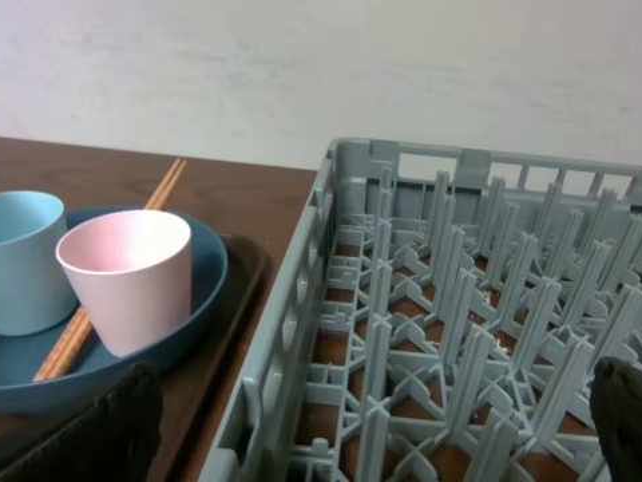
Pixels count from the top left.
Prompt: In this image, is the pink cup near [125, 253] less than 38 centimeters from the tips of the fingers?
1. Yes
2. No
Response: 1

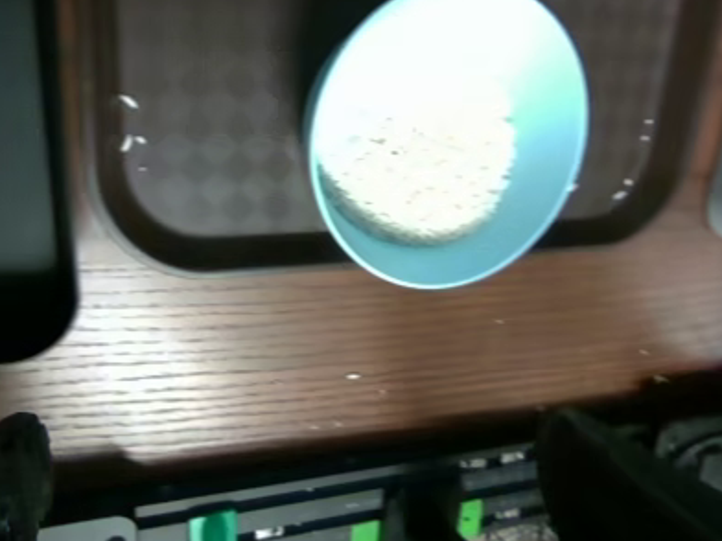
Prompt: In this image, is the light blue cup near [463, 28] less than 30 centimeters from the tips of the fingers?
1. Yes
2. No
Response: 1

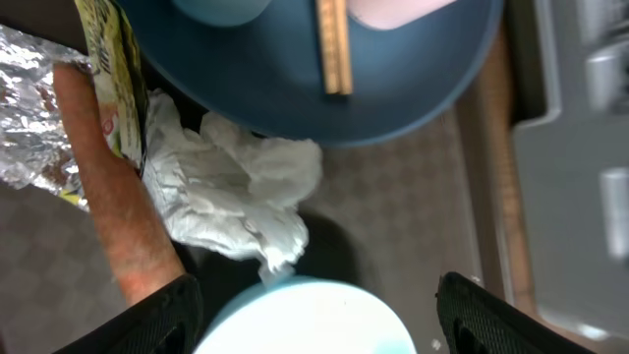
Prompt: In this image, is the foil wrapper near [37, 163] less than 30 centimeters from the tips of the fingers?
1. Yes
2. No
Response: 1

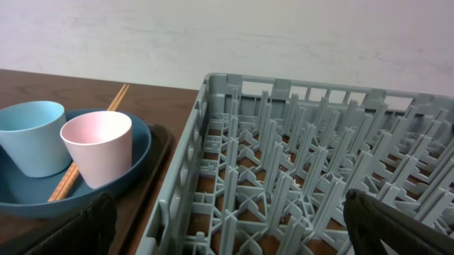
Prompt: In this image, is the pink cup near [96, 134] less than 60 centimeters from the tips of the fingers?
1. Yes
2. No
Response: 1

